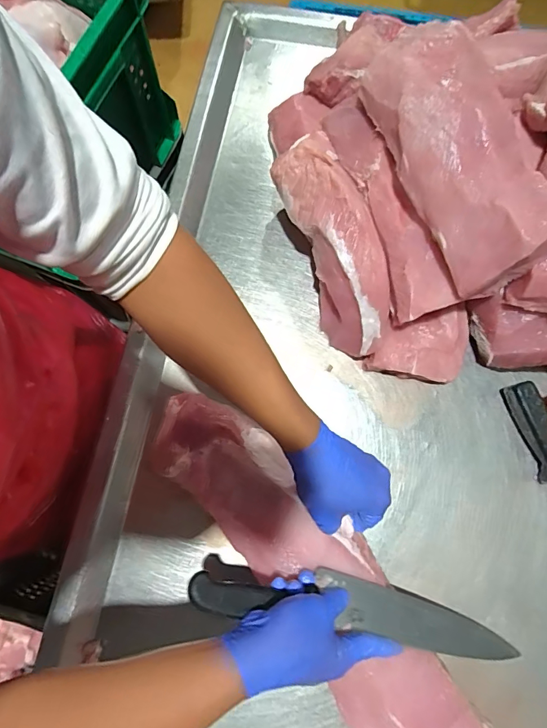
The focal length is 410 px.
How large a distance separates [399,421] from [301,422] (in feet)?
0.72

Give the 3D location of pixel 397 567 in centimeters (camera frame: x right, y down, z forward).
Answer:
(14.7, 23.9, 49.7)

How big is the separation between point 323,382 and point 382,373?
0.258ft

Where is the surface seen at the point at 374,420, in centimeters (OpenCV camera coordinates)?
(12.9, 7.1, 52.9)

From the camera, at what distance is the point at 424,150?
432 mm

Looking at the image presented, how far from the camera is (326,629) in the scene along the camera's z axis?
0.37 m

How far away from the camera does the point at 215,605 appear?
38.6 centimetres

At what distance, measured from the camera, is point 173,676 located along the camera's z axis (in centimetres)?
31.3

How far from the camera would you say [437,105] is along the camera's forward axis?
0.42m

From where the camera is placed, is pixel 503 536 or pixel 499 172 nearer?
pixel 499 172

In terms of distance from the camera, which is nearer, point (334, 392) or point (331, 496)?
point (331, 496)

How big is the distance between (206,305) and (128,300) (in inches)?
2.46

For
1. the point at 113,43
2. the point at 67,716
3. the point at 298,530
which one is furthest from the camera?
the point at 113,43

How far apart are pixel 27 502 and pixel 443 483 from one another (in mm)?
465

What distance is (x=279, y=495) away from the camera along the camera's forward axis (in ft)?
1.50

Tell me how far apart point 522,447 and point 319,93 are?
529 mm

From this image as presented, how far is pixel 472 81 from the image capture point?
41.6 centimetres

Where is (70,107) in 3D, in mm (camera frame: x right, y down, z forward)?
(-116, -147, 229)

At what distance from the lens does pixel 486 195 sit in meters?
0.40

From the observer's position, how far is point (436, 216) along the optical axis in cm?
43.4

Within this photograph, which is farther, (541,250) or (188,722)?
(541,250)

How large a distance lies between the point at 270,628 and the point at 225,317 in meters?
0.26

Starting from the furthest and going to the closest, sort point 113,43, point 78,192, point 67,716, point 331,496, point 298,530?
point 113,43 → point 298,530 → point 331,496 → point 67,716 → point 78,192
